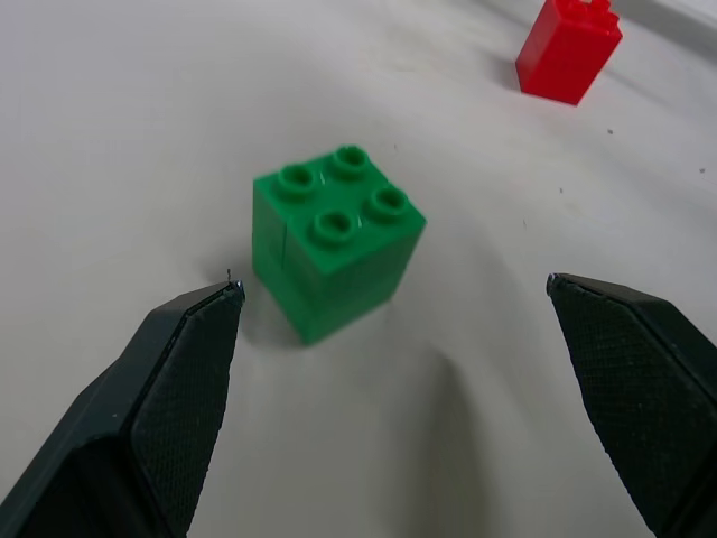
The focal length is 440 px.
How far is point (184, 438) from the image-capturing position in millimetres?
67

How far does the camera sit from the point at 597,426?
3.16 inches

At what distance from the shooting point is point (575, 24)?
18.7 centimetres

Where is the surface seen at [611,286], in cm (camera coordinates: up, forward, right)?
(-0.3, 8.6, 5.0)

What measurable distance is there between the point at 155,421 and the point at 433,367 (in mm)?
76

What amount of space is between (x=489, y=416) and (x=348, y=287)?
0.163 ft

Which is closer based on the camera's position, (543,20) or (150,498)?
(150,498)

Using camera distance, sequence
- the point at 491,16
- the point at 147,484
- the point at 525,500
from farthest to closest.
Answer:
the point at 491,16
the point at 525,500
the point at 147,484

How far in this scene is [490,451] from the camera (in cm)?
10.7

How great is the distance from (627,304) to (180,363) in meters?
0.074

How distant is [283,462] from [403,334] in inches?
1.81

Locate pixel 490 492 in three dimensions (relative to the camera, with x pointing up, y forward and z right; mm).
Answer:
(-51, 101, 30)

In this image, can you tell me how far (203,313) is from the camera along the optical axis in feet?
0.258

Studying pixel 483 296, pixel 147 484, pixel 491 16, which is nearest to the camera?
pixel 147 484

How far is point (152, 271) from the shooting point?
0.120m

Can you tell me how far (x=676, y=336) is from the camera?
6.7 cm

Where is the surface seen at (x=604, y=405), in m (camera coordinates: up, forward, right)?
(-0.024, 0.078, 0.044)

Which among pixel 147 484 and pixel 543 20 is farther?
pixel 543 20

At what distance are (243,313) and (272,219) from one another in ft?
0.099

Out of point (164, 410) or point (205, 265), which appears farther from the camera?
point (205, 265)

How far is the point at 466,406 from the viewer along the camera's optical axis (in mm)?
114

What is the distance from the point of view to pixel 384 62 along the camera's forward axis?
0.682ft

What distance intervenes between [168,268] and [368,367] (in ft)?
0.199
